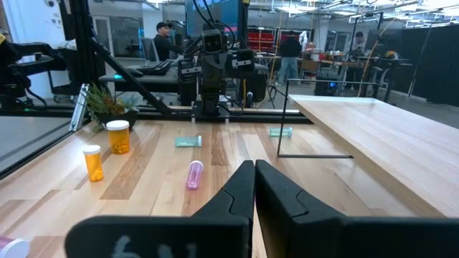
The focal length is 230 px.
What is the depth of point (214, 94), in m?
0.736
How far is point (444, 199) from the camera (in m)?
0.165
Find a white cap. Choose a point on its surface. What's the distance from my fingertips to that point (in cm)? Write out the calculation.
Where the fingertips would meet: pixel (255, 170), depth ≈ 10.9 cm
White cap: pixel (118, 125), depth ≈ 49.8 cm
Forward = object depth - fingertip depth = 49.8 - 10.9 = 38.9 cm
Right of the fingertips ≈ -25.5 cm
Down from the fingertips ≈ -3.0 cm
Distance = √(forward² + right² + down²) = √(38.9² + (-25.5)² + (-3.0)²) = 46.6 cm
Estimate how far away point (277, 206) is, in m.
0.069
